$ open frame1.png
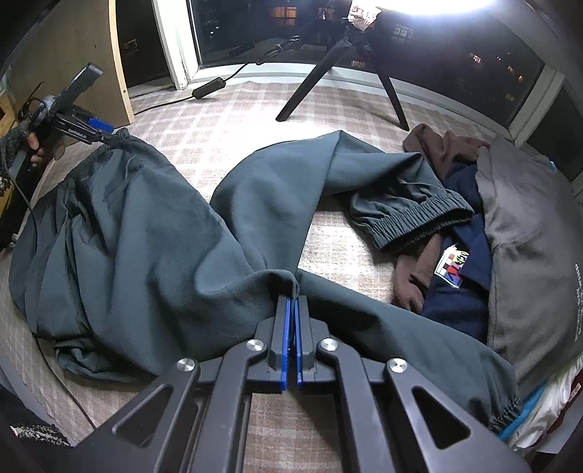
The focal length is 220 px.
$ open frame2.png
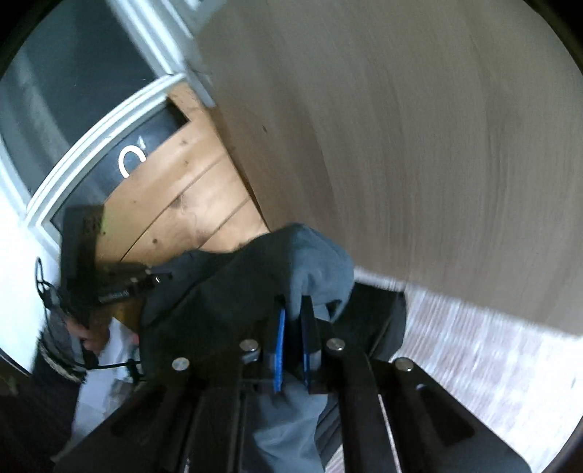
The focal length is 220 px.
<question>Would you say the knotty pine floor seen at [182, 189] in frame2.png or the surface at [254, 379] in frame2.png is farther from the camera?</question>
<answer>The knotty pine floor seen at [182, 189] in frame2.png</answer>
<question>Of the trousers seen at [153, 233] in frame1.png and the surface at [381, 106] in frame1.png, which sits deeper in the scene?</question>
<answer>The surface at [381, 106] in frame1.png</answer>
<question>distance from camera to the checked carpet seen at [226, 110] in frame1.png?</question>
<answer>0.297 m</answer>
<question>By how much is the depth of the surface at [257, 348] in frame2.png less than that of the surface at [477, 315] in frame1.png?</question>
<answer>0.055 m</answer>
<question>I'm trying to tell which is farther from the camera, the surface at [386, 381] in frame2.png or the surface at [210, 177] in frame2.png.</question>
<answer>The surface at [210, 177] in frame2.png</answer>
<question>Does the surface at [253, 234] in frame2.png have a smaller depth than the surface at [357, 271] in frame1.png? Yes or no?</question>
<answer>No</answer>
